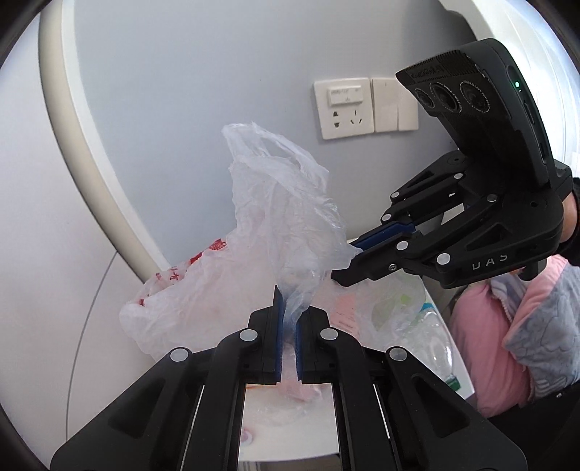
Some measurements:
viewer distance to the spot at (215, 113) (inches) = 10.2
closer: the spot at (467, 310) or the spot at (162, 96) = spot at (162, 96)
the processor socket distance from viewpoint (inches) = not in this picture
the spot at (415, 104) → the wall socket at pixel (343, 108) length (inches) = 5.1
